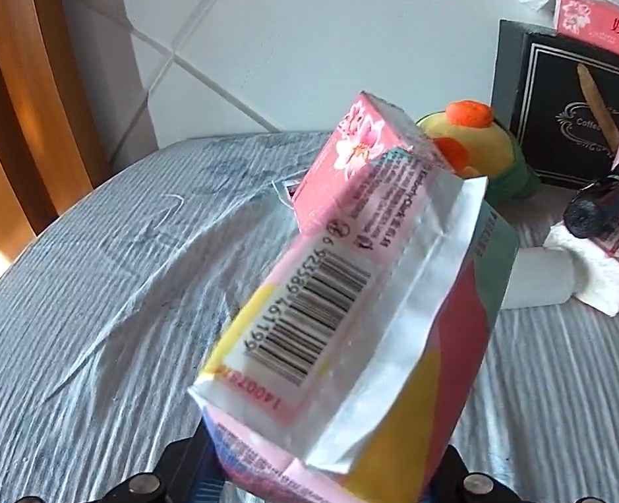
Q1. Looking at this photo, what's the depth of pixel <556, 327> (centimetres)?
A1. 26.3 cm

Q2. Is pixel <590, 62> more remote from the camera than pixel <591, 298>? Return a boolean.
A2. true

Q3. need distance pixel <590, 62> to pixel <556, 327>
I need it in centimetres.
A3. 28.4 cm

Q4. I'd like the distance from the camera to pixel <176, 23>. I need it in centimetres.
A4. 46.4 cm

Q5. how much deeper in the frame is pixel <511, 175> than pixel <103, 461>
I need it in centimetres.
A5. 12.9 cm

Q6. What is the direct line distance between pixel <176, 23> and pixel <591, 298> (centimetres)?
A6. 56.1 cm

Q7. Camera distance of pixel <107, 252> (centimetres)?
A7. 36.5 cm

